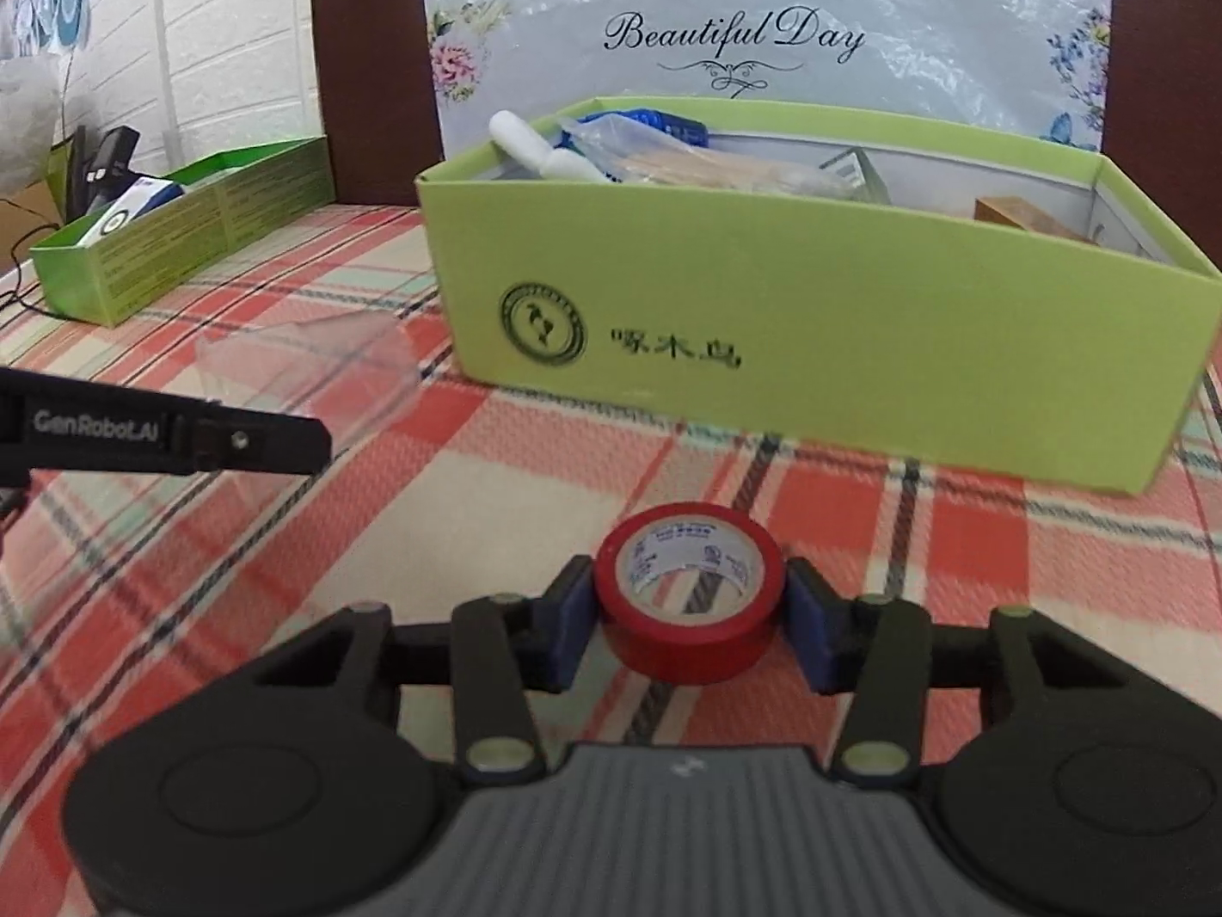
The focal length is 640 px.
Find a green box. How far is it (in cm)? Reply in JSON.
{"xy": [941, 337], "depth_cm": 17.9}
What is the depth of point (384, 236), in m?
0.422
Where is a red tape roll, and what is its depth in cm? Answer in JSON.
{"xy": [683, 648], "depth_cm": 11.2}
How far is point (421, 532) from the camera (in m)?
0.188
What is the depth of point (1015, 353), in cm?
17.3
